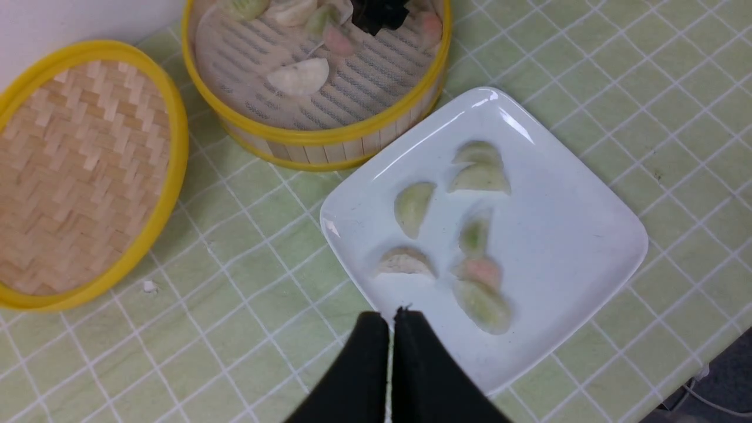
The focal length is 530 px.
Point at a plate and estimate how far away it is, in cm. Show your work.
Position in the image: (567, 242)
Endpoints: (391, 143), (573, 332)
Size in the image = sqrt((573 - 391)^2 + (332 - 143)^2) = 262 px
Actual size: about 23.6 cm
Distance from the camera = focal length * actual size / size in the image = 530 * 23.6 / 262 = 47.7 cm
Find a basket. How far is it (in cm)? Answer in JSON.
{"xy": [95, 122], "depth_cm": 51.6}
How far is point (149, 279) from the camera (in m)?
0.494
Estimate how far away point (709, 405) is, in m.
1.151
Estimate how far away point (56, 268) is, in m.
0.474
